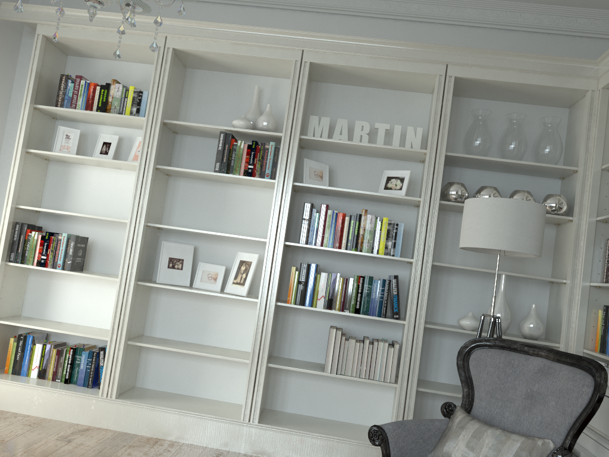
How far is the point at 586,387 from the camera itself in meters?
2.18

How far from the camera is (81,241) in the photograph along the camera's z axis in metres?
3.81

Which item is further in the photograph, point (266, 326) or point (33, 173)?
point (33, 173)

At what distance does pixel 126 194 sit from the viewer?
13.2 feet

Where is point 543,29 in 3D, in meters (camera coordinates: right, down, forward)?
(1.74, -1.44, 3.83)

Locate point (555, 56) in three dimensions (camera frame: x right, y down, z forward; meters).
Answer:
(1.62, -1.11, 3.40)

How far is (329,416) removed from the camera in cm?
375

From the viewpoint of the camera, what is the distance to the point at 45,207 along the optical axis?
407 centimetres

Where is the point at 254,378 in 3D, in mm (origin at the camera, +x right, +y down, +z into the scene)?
(-325, 982, 3448)

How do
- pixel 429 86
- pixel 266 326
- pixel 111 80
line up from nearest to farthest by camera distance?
pixel 266 326 → pixel 429 86 → pixel 111 80

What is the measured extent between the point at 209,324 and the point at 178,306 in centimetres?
27

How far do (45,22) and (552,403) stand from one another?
396 centimetres

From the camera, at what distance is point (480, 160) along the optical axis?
3.52 metres

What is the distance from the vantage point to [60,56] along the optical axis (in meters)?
4.07

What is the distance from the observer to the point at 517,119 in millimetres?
3626

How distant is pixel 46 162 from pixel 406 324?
2960 millimetres

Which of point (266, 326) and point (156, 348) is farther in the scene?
point (156, 348)

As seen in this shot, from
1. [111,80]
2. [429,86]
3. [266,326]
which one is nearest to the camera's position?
[266,326]

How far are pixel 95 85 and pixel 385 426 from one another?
3.11 meters

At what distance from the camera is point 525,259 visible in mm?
3724

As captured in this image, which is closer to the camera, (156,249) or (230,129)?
(230,129)

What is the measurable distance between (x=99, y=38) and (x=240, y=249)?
1796 millimetres

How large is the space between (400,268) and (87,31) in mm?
2805
